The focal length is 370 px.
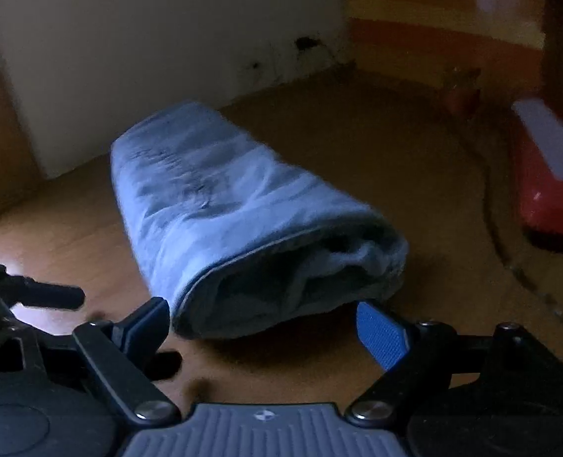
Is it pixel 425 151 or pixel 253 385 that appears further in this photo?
pixel 425 151

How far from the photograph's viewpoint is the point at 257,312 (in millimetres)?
198

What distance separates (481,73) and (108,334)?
53.5 centimetres

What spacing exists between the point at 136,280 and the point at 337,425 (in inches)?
9.68

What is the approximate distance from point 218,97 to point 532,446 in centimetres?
56.3

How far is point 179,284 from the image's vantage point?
177 millimetres

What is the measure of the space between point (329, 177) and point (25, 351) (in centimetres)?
30.7

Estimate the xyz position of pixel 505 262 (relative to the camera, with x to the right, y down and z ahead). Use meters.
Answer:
(0.160, 0.025, 0.229)

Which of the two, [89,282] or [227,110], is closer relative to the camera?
[89,282]

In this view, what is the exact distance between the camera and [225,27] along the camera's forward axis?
49.2cm

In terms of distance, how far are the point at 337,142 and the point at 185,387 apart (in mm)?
305

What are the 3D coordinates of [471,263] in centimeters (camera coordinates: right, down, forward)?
(13.4, 2.4, 23.5)

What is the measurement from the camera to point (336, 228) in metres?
0.190

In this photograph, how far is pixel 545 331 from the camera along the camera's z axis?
7.08 inches

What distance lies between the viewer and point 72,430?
51 millimetres

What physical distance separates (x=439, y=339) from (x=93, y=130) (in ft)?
1.630

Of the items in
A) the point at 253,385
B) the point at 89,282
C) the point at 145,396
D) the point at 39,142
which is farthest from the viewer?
the point at 39,142

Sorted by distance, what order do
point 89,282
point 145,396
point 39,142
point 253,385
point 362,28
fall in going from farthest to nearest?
point 362,28
point 39,142
point 89,282
point 253,385
point 145,396

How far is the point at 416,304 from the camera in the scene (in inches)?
8.61

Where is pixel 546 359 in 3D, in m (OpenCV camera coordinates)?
(0.067, 0.033, 0.072)

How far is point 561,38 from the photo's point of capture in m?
0.345

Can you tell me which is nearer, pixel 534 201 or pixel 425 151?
pixel 534 201

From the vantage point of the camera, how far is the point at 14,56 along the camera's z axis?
0.344m
